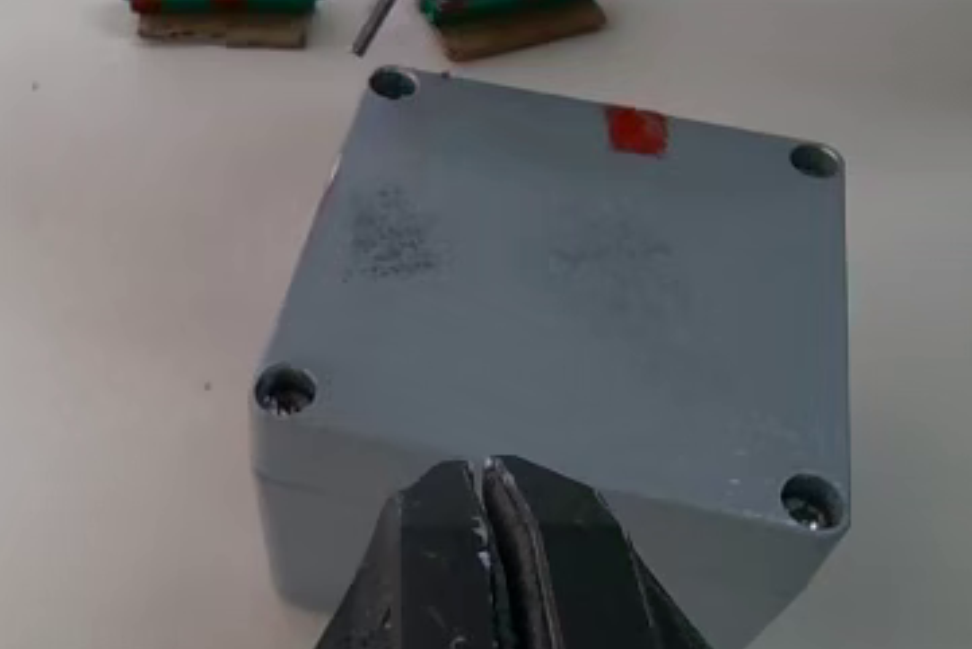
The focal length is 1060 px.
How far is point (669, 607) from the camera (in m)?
0.071
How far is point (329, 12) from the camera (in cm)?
25.5
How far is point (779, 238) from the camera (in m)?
0.145
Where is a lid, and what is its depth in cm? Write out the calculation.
Pixel: (593, 302)
Edges: (297, 274), (845, 312)
Span in the image = sqrt((845 - 297)^2 + (312 - 274)^2) = 549 px
Real span: about 7.1 cm
Distance from the camera = focal length * real span / span in the image = 1060 * 7.1 / 549 = 13.7 cm
